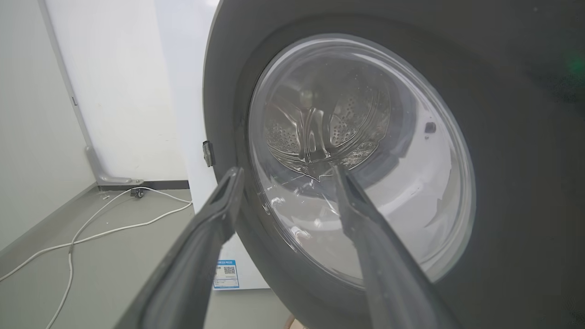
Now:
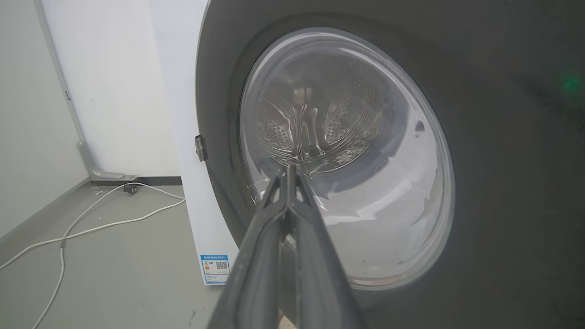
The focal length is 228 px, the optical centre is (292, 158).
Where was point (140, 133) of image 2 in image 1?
[146, 137]
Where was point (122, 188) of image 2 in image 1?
[129, 193]
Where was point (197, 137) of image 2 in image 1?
[204, 143]
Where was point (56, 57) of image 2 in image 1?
[62, 64]
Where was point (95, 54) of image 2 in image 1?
[100, 60]
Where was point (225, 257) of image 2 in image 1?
[233, 262]
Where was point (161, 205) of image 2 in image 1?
[168, 209]
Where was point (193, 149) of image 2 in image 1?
[200, 155]
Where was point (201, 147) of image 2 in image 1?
[208, 152]
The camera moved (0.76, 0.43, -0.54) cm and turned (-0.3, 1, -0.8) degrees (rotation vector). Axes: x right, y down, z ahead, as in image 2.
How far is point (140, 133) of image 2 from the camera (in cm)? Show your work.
Same point in image 1: (146, 137)
Lens distortion: small
Corrected for the turn = (146, 137) rotated by (0.3, -1, 0.8) degrees = (141, 133)
Disparity in x = 141 - 140 = 1 px, too small to triangulate
Estimated depth ~ 104.2 cm
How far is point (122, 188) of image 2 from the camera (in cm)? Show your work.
Same point in image 1: (129, 193)
Lens distortion: small
Corrected for the turn = (129, 193) rotated by (0.3, -1, 0.8) degrees = (123, 190)
Disparity in y = 190 - 188 = 2 px, too small to triangulate
Estimated depth ~ 113.0 cm
